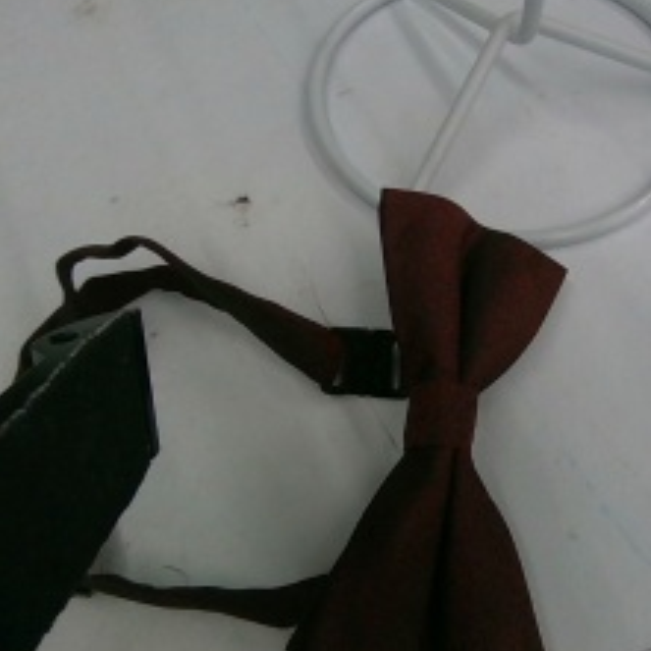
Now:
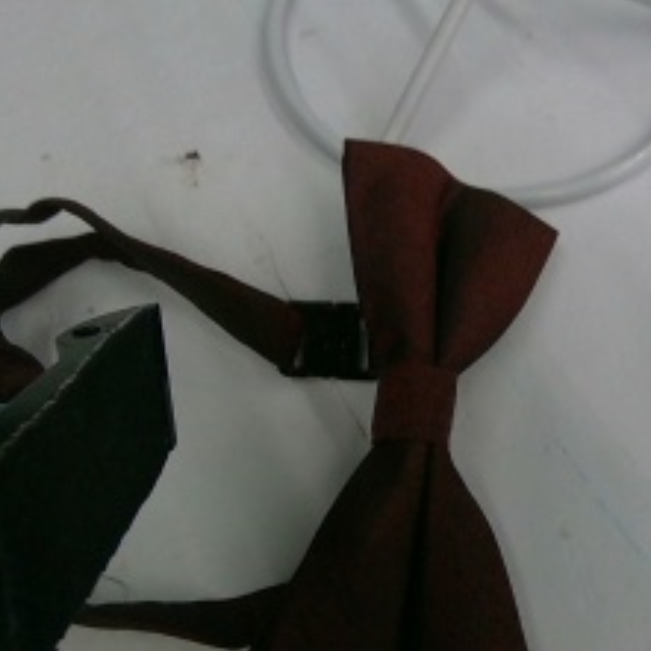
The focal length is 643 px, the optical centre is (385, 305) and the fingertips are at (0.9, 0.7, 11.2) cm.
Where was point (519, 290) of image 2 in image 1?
[533, 319]
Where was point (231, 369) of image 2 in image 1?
[277, 388]
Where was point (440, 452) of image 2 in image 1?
[463, 458]
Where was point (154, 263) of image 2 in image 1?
[214, 293]
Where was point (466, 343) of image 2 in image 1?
[486, 365]
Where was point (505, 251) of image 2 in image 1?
[520, 286]
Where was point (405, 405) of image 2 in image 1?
[433, 417]
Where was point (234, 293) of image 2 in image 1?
[282, 319]
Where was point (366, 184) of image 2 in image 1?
[399, 226]
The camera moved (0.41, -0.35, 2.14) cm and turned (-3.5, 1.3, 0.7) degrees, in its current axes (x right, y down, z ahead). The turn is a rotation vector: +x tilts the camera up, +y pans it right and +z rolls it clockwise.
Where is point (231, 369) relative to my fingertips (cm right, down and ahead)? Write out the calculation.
Match in image 1: (277, 388)
Lens distortion: small
With the camera's turn undone = (277, 388) rotated by (3.5, -1.3, -0.7) degrees = (263, 350)
Parallax in x = 263 - 231 = 32 px
Pixels from centre = 263 - 385 = -122 px
Depth = (focal length * move right - pixels from centre * move ahead) / parallax = (643 * 0.41 - (-122) * 2.14) / 32 = (263.63 - (-261.08)) / 32 = 524.71 / 32 = 16.4 cm
Right of the camera = (x - centre x) * depth / focal length = (231 - 385) * 16.4 / 643 = -3.9 cm
Down from the camera = (y - centre y) * depth / focal length = (369 - 305) * 16.4 / 643 = 1.6 cm
Offset = (right, down, depth) - fingertips = (-3.9, 1.6, 16.4) - (0.9, 0.7, 11.2) = (-4.8, 0.9, 5.2) cm
Between the fingers? no
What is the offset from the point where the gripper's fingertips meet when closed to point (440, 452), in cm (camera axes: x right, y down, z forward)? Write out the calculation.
Match in image 1: (463, 458)
Lens distortion: small
With the camera's turn undone = (463, 458) rotated by (3.5, -1.3, -0.7) degrees = (449, 416)
Parallax in y = 416 - 452 = -36 px
Pixels from centre = 416 - 305 = 111 px
Depth = (focal length * move down - pixels from centre * move ahead) / parallax = (643 * (-0.35) - 111 * 2.14) / (-36) = (-225.05 - 237.54) / (-36) = -462.59 / (-36) = 12.8 cm
Right of the camera = (x - centre x) * depth / focal length = (440 - 385) * 12.8 / 643 = 1.1 cm
Down from the camera = (y - centre y) * depth / focal length = (452 - 305) * 12.8 / 643 = 2.9 cm
Offset = (right, down, depth) - fingertips = (1.1, 2.9, 12.8) - (0.9, 0.7, 11.2) = (0.2, 2.2, 1.6) cm
Between the fingers? no
